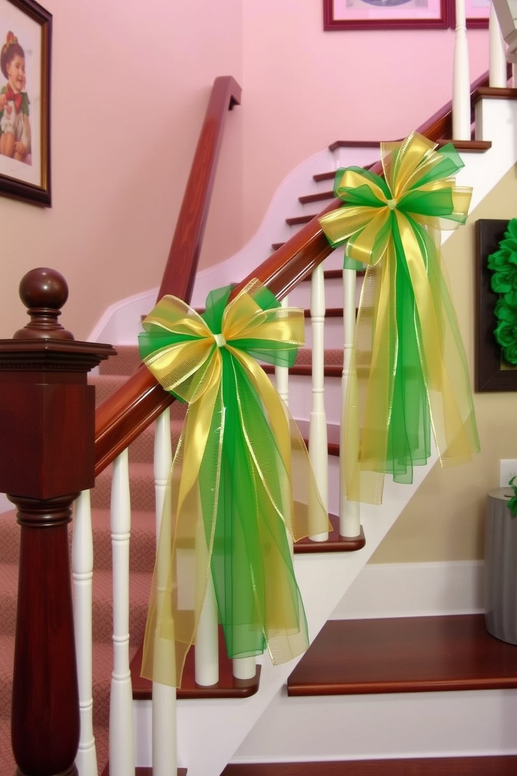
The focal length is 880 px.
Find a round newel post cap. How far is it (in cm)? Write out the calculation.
Position in the image: (44, 304)
Opposite edges: (44, 267), (44, 338)
Apparent size = 338 - 267 = 71 px
Actual size: about 14.5 cm
Distance from the camera = focal length * actual size / apparent size = 880 * 14.5 / 71 = 179.7 cm
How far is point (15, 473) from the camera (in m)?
1.820
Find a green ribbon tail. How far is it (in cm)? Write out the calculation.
Position in the image: (408, 382)
Opposite edges: (394, 219), (410, 482)
Apparent size = sqrt((410 - 394)^2 + (482 - 219)^2) = 263 px
Actual size: about 71.0 cm
Distance from the camera = focal length * actual size / apparent size = 880 * 71.0 / 263 = 237.6 cm
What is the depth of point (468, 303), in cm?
331.4
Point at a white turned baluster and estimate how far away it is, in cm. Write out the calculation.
Position in the image: (318, 397)
Opposite edges: (318, 266), (320, 541)
Apparent size = sqrt((320 - 318)^2 + (541 - 266)^2) = 275 px
Actual size: about 76.7 cm
Distance from the camera = focal length * actual size / apparent size = 880 * 76.7 / 275 = 245.4 cm
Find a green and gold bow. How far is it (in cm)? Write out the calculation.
Position in the image: (229, 482)
Opposite edges: (229, 286), (229, 653)
Apparent size = 653 - 286 = 367 px
Actual size: about 88.1 cm
Distance from the camera = focal length * actual size / apparent size = 880 * 88.1 / 367 = 211.2 cm
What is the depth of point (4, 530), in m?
3.109
